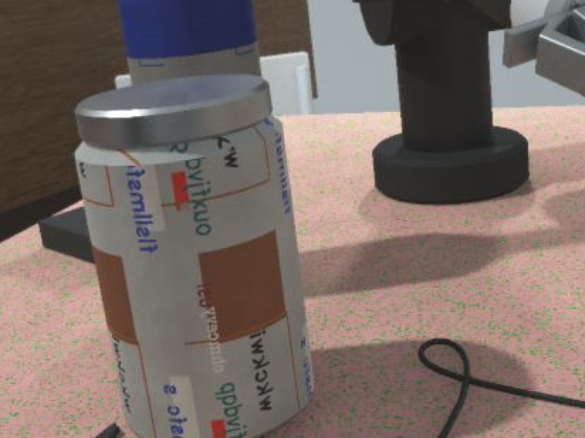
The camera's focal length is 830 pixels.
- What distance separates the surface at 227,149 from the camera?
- 0.317 meters
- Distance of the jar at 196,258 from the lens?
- 0.324 meters
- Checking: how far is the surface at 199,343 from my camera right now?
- 0.334 meters
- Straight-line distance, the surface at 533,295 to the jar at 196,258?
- 0.221 meters
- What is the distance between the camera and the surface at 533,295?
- 0.462 meters
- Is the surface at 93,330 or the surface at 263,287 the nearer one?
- The surface at 263,287
